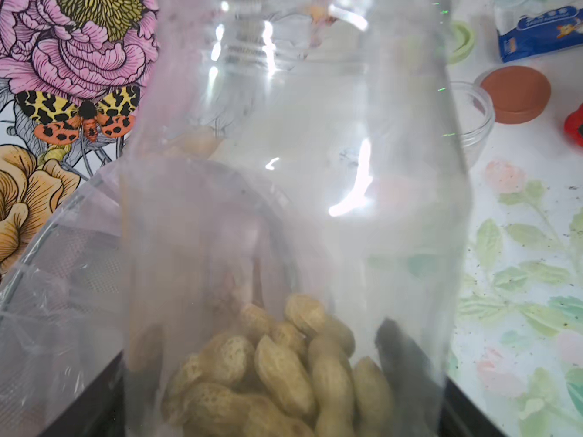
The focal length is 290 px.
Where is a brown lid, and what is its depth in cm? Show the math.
Position in the image: (516, 87)
Edges: (507, 67), (530, 120)
Apparent span = sqrt((530 - 507)^2 + (120 - 67)^2) = 58 px
Actual span: about 8.3 cm
Distance = focal length * actual span / apparent span = 290 * 8.3 / 58 = 41.5 cm
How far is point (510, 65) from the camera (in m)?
0.452
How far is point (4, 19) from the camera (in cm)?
33.7
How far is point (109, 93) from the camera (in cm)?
44.9
